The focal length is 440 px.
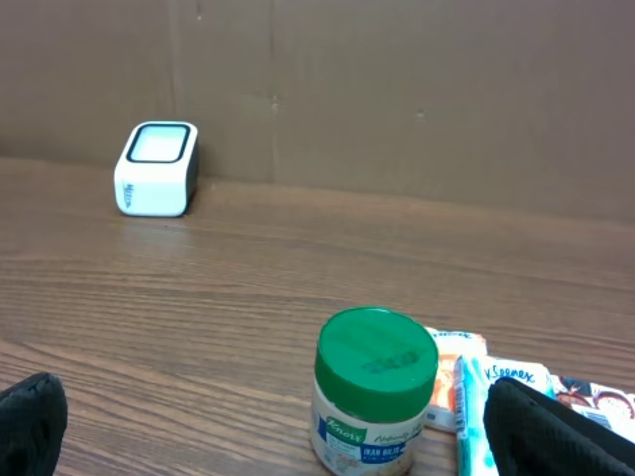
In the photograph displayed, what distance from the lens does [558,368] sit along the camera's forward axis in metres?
0.351

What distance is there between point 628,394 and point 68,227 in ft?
1.818

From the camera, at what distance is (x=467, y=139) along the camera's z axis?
566 millimetres

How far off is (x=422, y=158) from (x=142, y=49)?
0.414 metres

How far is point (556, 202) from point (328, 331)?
1.506ft

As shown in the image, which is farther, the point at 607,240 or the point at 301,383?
the point at 607,240

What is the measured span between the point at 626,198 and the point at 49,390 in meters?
0.651

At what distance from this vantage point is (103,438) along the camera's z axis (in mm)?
268

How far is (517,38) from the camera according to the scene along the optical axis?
50.5cm

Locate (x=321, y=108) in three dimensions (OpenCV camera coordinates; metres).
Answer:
(0.004, -0.172, 0.582)

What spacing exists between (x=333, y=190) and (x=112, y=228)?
30.0cm

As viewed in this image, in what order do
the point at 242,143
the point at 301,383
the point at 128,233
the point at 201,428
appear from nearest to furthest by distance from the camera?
the point at 201,428
the point at 301,383
the point at 128,233
the point at 242,143

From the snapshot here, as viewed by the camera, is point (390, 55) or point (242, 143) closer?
point (390, 55)

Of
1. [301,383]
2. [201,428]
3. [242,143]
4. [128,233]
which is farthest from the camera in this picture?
[242,143]

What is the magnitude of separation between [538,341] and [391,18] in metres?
0.382

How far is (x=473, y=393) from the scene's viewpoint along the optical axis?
26.6 cm

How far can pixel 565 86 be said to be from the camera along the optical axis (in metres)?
0.520

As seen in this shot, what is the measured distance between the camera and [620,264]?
490mm

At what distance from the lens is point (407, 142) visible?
1.909 feet

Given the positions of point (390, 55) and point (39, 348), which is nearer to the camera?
point (39, 348)

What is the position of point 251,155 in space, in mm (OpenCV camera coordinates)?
(-97, -120, 632)

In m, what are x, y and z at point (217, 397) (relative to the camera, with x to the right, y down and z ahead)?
(-0.071, 0.112, 0.304)

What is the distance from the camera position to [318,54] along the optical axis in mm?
551
